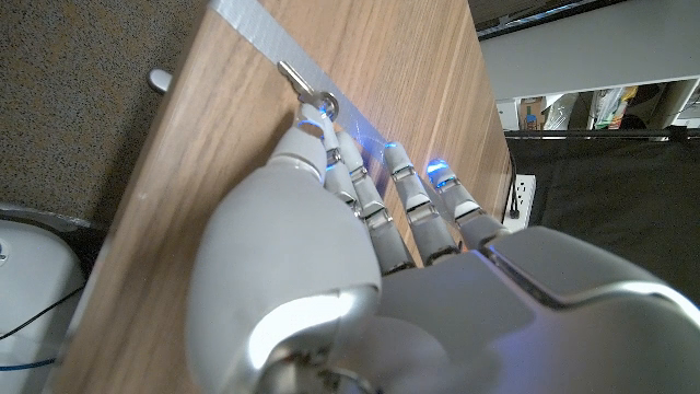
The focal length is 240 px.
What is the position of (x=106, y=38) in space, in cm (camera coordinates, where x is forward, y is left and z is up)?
(67.9, 68.5, 43.8)

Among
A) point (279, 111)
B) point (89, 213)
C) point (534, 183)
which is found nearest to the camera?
point (279, 111)

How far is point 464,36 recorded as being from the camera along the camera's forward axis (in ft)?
0.968

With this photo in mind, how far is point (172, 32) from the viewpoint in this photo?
779 mm

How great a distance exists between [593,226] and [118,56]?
53.46 inches

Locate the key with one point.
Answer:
(310,97)

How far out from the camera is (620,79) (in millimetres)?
1110

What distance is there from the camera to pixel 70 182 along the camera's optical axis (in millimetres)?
669

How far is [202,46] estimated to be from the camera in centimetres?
10.5

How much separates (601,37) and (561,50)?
0.146 m

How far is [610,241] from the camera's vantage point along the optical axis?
0.583 metres

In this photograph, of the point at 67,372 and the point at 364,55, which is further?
the point at 364,55

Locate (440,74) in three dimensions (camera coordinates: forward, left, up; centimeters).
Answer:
(26.4, -9.7, 13.4)

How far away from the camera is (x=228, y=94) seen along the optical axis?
0.114 m

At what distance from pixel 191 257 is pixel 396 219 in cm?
17.1

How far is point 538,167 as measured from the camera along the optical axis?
71.7 centimetres

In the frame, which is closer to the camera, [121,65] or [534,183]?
[534,183]

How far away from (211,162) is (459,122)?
30.8 centimetres
